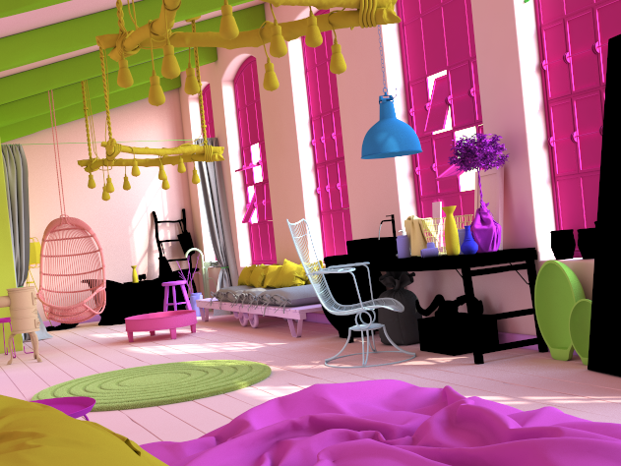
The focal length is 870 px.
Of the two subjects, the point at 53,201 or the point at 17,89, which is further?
the point at 53,201

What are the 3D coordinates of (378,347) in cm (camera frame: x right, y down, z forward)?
(62, 105, 794)

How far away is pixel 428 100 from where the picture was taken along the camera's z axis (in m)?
8.42

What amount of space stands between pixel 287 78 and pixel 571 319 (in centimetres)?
581

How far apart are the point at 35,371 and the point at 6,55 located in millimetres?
3098

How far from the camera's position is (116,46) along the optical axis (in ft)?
18.3

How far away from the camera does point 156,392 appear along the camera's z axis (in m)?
6.32

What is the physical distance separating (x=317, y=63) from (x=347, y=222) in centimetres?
199

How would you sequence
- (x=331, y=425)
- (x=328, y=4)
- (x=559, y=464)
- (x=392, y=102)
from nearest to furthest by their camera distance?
(x=559, y=464) < (x=331, y=425) < (x=328, y=4) < (x=392, y=102)

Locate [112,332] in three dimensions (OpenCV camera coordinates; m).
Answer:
(-2.76, 1.39, 12.09)

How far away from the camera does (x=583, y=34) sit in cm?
647

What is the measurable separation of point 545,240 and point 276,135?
527 centimetres

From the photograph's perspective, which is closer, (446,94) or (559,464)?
(559,464)

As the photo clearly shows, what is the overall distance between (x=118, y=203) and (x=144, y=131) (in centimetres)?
133

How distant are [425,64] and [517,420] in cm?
590

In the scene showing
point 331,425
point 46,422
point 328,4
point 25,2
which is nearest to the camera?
point 46,422

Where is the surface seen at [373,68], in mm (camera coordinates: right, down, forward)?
(637, -1669, 8900)

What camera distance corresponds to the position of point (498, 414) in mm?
2703

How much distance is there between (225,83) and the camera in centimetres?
1320

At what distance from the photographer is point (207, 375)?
696 centimetres

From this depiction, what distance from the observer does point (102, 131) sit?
14.6 meters

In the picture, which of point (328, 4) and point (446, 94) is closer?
point (328, 4)

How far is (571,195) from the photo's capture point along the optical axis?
265 inches
